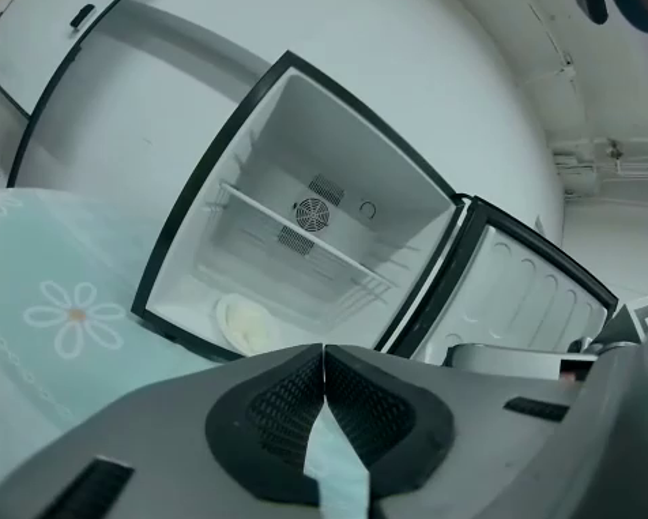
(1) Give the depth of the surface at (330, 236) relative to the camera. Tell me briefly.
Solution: 506 mm.
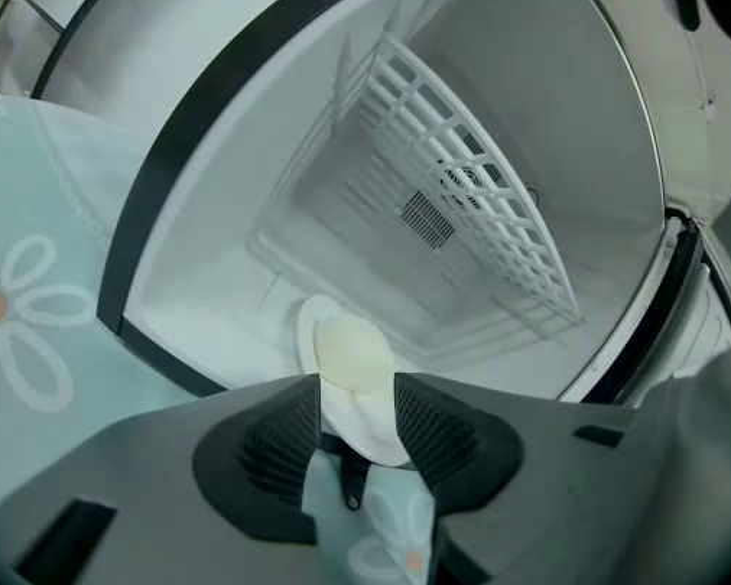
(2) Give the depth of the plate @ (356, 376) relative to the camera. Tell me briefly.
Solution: 170 mm.
